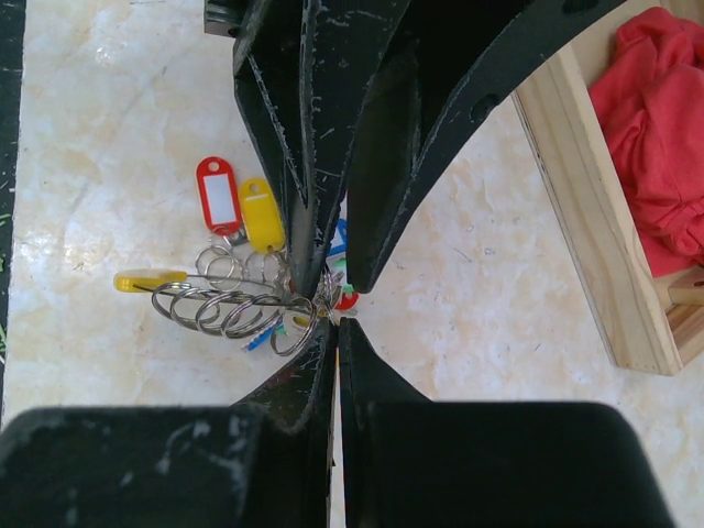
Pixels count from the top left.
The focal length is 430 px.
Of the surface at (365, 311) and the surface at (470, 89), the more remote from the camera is the surface at (365, 311).
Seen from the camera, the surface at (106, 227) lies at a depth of 242 millimetres.
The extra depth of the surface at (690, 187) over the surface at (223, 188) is 55 millimetres.
